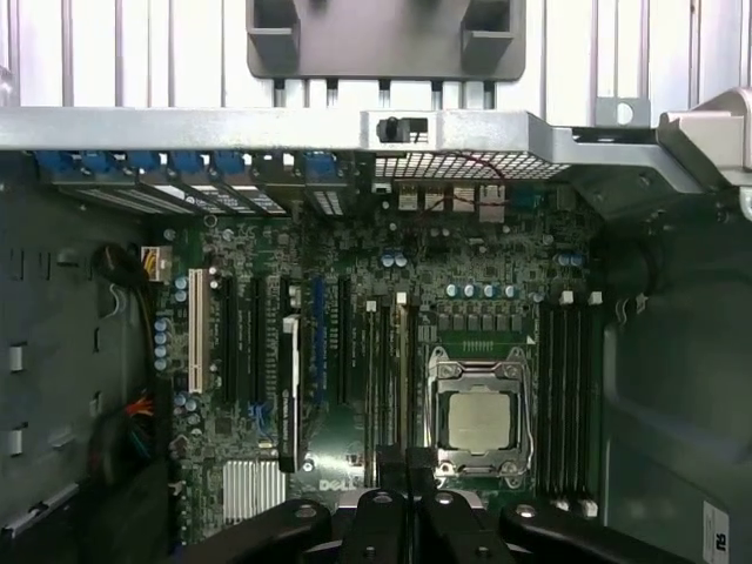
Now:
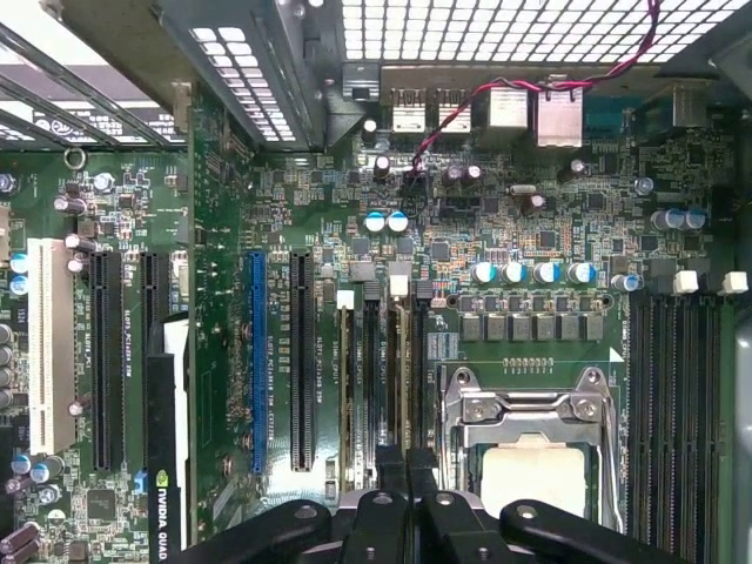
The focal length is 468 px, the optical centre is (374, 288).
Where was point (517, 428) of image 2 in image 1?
[470, 382]
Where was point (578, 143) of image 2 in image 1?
[502, 221]
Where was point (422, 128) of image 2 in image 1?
[415, 208]
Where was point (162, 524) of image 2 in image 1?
[285, 416]
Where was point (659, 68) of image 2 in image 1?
[546, 180]
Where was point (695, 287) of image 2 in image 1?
[571, 300]
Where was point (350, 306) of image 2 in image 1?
[374, 309]
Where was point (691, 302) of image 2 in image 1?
[576, 309]
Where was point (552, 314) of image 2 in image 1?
[492, 315]
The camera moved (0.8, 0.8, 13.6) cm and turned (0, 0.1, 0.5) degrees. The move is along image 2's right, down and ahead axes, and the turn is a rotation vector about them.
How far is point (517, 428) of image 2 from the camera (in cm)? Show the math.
Match in image 1: (470, 382)
Lens distortion: small
With the camera's turn undone = (470, 382) rotated by (0, -0.1, -0.5) degrees = (470, 381)
Parallax in x = 470 - 517 = -47 px
Pixels from centre = 470 - 374 = 96 px
Depth = (focal length · move right - pixels from centre · move ahead) / parallax = (468 · 0.8 - 96 · 13.6) / (-47) = (374.4 - 1305.6) / (-47) = -931.2 / (-47) = 19.8 cm
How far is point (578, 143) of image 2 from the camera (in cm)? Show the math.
Match in image 1: (502, 221)
Lens distortion: small
With the camera's turn undone = (502, 221) rotated by (0, -0.1, -0.5) degrees = (501, 220)
Parallax in x = 501 - 578 = -77 px
Pixels from centre = 501 - 374 = 127 px
Depth = (focal length · move right - pixels from centre · move ahead) / parallax = (468 · 0.8 - 127 · 13.6) / (-77) = (374.4 - 1727.2) / (-77) = -1352.8 / (-77) = 17.6 cm
